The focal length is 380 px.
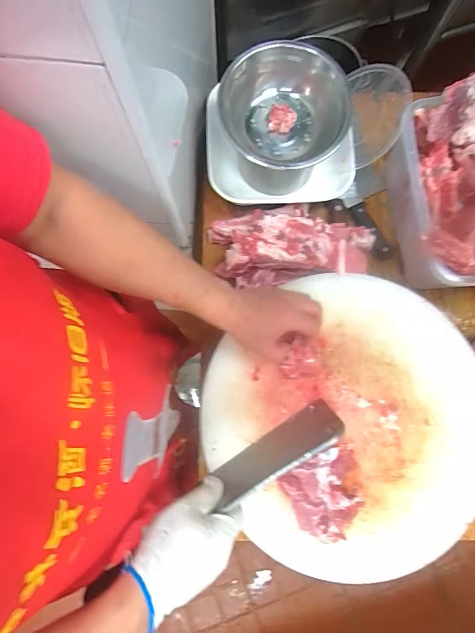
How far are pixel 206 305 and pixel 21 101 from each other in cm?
26.5

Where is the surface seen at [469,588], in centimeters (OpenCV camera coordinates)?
(78.5, 91.4, 132.4)

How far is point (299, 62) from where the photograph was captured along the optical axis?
54.3cm

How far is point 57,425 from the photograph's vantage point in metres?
0.27

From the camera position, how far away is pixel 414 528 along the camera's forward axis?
0.53 metres

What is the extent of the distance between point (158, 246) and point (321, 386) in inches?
12.08

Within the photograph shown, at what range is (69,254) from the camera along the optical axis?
1.203 ft

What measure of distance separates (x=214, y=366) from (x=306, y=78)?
0.45 m

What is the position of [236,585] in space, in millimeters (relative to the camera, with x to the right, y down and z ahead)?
(-4, 862, 1265)

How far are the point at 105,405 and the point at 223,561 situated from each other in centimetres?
22.6

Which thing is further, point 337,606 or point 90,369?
point 337,606

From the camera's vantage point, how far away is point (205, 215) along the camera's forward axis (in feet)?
2.20

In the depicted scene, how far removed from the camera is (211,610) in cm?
126.4

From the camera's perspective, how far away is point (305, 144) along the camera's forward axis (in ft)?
1.92

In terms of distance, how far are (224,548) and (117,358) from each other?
23.1cm

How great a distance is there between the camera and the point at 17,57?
0.857 ft

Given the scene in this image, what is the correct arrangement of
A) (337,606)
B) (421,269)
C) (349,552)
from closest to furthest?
(349,552) < (421,269) < (337,606)

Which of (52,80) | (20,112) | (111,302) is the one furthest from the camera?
(111,302)

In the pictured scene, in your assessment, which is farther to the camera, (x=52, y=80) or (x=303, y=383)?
(x=303, y=383)

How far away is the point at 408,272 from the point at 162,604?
585 millimetres

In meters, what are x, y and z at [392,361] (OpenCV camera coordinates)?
(0.232, 0.065, 0.565)

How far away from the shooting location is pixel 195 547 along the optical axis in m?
0.39

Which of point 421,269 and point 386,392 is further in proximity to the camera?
point 421,269
